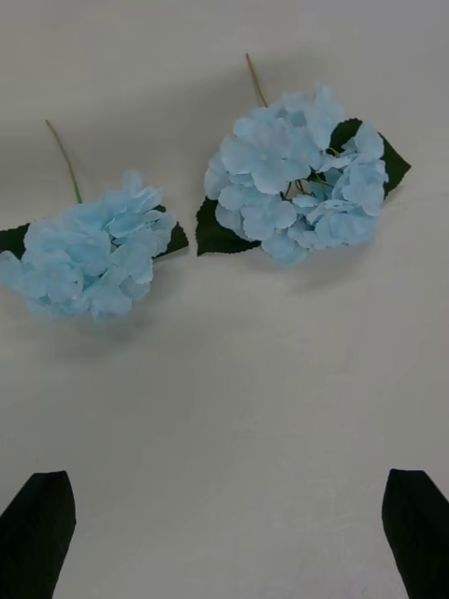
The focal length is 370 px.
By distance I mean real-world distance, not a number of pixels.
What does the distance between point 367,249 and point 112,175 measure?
0.950 ft

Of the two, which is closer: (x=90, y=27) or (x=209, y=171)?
(x=209, y=171)

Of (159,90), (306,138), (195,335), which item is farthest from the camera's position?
(159,90)

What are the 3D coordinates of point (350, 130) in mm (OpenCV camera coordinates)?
(111, -144, 310)

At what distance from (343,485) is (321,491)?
0.065 feet

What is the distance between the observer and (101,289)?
30.2cm

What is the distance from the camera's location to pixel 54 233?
0.873 feet

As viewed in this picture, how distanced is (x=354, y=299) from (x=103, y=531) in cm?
30.5

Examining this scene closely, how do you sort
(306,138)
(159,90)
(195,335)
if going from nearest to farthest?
(306,138) → (195,335) → (159,90)

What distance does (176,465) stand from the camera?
1.050 feet

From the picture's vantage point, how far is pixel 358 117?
419mm

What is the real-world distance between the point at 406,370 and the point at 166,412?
22.0cm

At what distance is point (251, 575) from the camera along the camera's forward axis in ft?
0.957

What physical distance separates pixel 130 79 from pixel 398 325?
0.430 meters

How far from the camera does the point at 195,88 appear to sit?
0.450m

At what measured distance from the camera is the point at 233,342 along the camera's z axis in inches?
13.77

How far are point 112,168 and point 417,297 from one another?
354 mm

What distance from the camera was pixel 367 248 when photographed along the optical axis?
0.369 metres

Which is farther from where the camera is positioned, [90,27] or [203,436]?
[90,27]

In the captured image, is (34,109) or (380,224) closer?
(380,224)

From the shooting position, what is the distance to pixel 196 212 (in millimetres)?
390

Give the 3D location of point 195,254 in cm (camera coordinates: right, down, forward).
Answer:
(-2.4, -4.8, 38.0)

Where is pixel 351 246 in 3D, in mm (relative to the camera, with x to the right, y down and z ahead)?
(133, -55, 371)
